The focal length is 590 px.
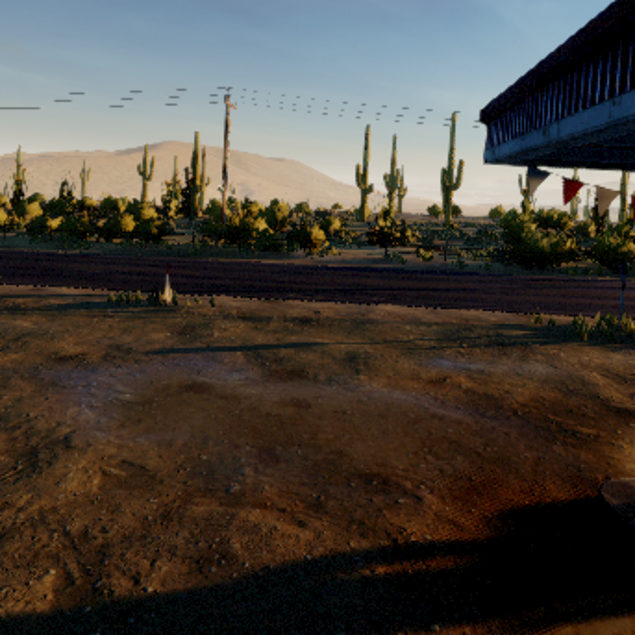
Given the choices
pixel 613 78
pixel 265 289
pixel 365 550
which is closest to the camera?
pixel 613 78

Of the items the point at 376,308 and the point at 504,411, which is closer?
the point at 504,411

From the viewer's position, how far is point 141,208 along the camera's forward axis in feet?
155

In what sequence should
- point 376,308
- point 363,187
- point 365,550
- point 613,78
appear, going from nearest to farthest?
point 613,78 → point 365,550 → point 376,308 → point 363,187

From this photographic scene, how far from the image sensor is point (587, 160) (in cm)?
821

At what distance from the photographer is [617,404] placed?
10.3 meters

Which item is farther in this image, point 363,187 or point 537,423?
point 363,187

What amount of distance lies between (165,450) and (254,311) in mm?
8203

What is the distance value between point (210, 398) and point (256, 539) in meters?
4.03

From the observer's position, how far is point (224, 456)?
8043mm

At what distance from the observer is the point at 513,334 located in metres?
14.7

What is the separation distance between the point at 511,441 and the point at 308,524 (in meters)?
3.75

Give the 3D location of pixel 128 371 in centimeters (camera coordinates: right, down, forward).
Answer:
(-348, 92, 1124)

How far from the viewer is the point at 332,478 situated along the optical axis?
7.62m

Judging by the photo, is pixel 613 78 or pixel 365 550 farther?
pixel 365 550

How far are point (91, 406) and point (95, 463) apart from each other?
204cm

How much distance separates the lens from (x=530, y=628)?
530 cm

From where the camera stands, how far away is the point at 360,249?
33.9 m

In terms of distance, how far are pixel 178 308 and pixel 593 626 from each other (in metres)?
12.7

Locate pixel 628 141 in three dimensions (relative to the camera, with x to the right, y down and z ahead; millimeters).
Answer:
(3229, -1834, 5902)

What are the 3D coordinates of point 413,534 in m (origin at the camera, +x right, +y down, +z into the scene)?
(0.99, 2.17, 6.49)

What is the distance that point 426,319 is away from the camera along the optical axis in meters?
15.9

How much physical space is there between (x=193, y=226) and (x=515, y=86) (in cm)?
4094
